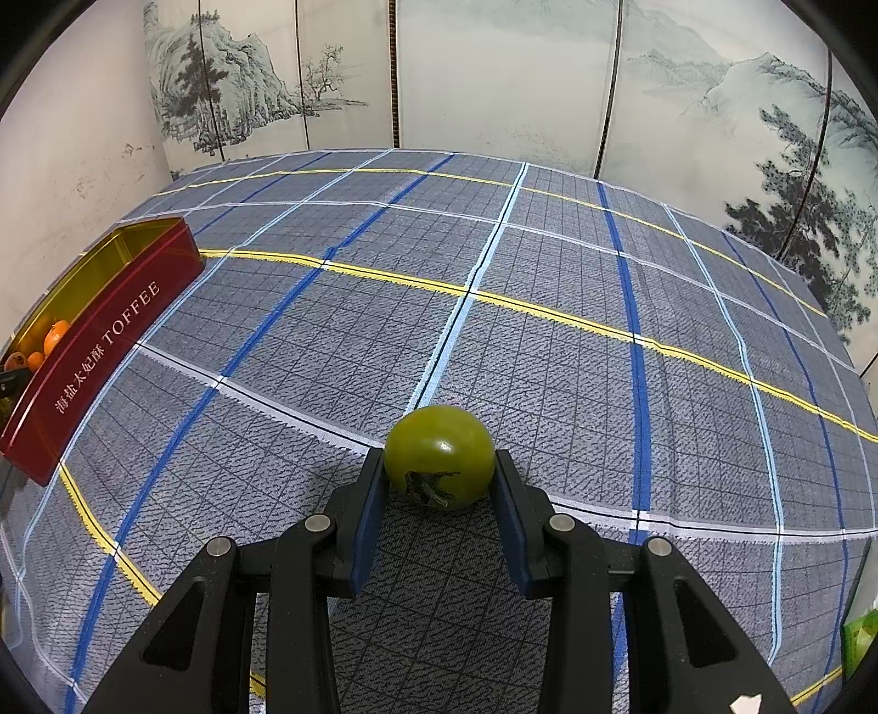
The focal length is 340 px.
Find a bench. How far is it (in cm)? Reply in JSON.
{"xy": [549, 352], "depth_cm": 16.6}
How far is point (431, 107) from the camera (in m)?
0.613
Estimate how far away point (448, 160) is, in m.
0.388
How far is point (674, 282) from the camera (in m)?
0.218
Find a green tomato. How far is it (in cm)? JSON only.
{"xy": [439, 456], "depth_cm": 9.9}
